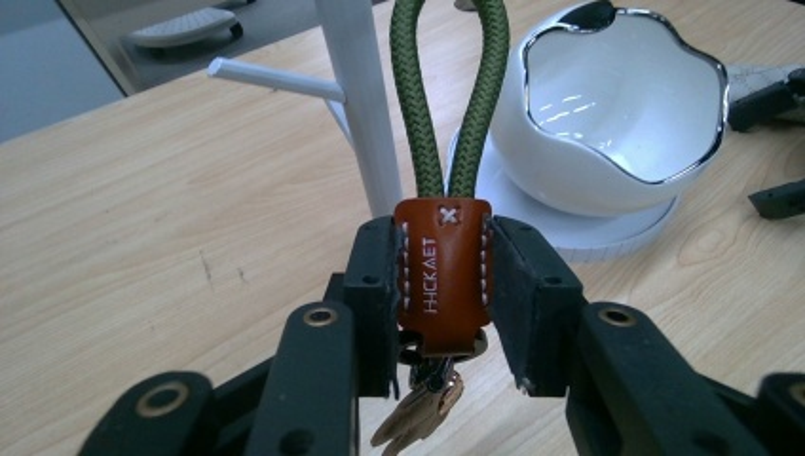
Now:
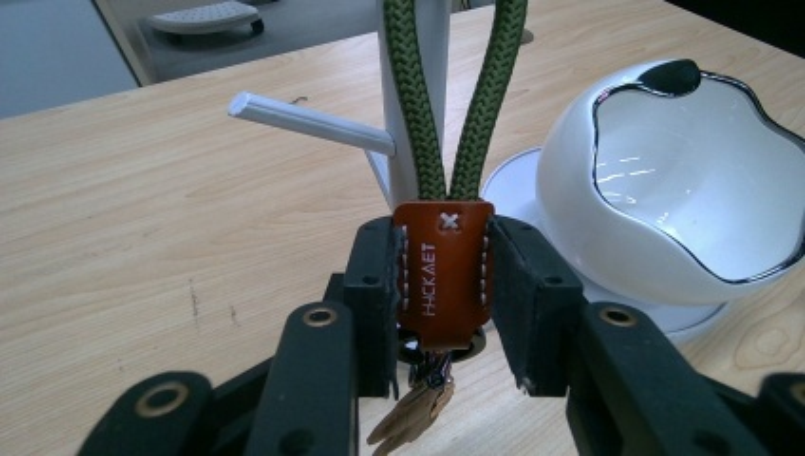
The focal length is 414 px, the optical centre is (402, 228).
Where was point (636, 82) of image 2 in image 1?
[559, 24]
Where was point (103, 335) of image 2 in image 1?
[133, 304]
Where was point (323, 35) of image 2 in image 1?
[302, 30]
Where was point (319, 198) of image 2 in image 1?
[306, 170]
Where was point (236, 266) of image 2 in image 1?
[239, 236]
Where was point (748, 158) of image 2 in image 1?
[672, 81]
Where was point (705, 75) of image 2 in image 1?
[621, 11]
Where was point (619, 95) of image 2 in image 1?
[546, 38]
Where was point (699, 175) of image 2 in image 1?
[636, 103]
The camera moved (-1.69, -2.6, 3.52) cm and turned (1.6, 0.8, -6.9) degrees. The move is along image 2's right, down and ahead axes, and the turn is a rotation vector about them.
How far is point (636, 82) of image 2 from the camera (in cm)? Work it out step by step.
Match in image 1: (559, 24)
Lens distortion: small
Corrected for the turn = (559, 24) rotated by (-1.6, -0.8, 6.9) degrees = (573, 59)
Parallax in x = 573 − 636 = -63 px
Pixels from centre = 573 − 402 = 171 px
Depth = (focal length × move right − pixels from centre × move ahead) / parallax = (414 × (-1.69) − 171 × 3.52) / (-63) = (-699.66 − 601.92) / (-63) = -1301.58 / (-63) = 20.7 cm
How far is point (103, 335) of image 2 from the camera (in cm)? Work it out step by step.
Match in image 1: (133, 304)
Lens distortion: small
Corrected for the turn = (133, 304) rotated by (-1.6, -0.8, 6.9) degrees = (115, 283)
Parallax in y = 283 − 335 = -52 px
Pixels from centre = 283 − 228 = 55 px
Depth = (focal length × move down − pixels from centre × move ahead) / parallax = (414 × (-2.6) − 55 × 3.52) / (-52) = (-1076.4 − 193.6) / (-52) = -1270 / (-52) = 24.4 cm
